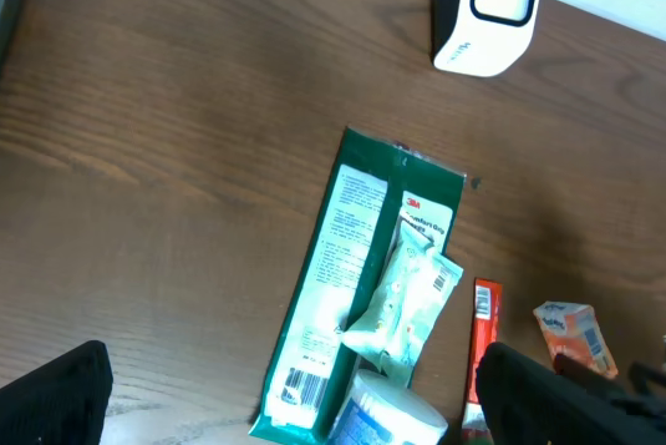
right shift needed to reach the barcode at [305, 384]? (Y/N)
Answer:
Y
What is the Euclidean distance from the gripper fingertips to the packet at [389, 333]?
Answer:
Close to 279 millimetres.
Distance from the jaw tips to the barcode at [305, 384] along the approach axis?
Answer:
Roughly 188 millimetres.
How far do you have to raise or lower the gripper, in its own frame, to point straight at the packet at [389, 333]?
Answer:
For the arm to point straight at the packet at [389, 333], its up/down shift in the end effector's frame is 170 millimetres down.
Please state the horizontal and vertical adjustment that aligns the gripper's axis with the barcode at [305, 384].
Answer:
Go 14 millimetres to the right and 216 millimetres down.
